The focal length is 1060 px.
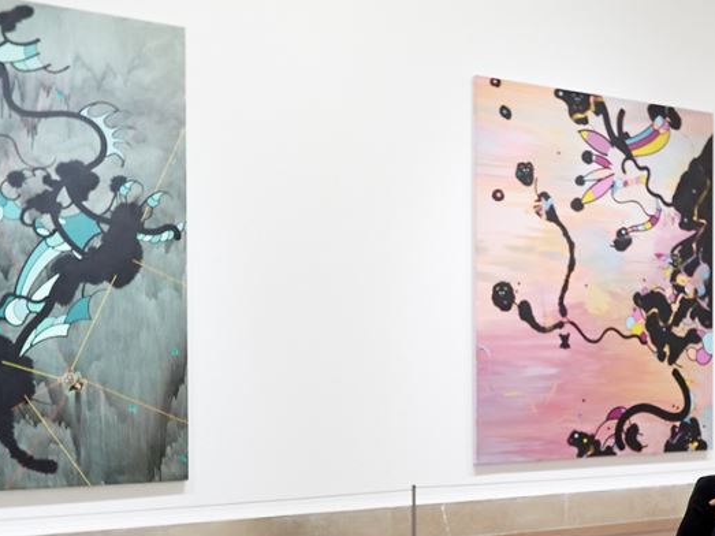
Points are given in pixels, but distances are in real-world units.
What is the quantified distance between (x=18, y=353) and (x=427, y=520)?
2.53 meters

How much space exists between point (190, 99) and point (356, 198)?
42.9 inches

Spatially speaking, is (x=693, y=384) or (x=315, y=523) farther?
(x=693, y=384)

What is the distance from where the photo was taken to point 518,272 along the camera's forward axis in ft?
22.2

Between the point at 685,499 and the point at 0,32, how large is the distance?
5.23 meters

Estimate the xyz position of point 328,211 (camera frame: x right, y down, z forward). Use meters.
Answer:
(-0.15, -0.31, 6.33)

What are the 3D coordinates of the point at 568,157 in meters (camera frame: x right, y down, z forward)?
(1.41, -0.72, 7.05)

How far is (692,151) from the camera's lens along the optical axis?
7555mm

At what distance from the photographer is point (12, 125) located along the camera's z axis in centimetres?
560

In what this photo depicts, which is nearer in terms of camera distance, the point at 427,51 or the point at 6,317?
the point at 6,317

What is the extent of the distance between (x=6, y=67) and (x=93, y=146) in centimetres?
54

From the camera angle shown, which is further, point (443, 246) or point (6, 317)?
point (443, 246)

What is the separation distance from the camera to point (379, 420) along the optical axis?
249 inches

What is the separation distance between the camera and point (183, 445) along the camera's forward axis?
18.9 ft

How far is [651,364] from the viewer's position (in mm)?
7164

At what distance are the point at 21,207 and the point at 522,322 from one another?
9.97ft

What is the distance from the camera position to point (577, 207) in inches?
277

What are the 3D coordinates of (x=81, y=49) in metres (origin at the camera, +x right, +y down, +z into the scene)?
(-1.38, -1.09, 5.79)

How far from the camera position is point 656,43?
7.56 m

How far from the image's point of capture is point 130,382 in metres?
5.67

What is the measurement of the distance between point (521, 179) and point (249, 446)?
8.11 feet
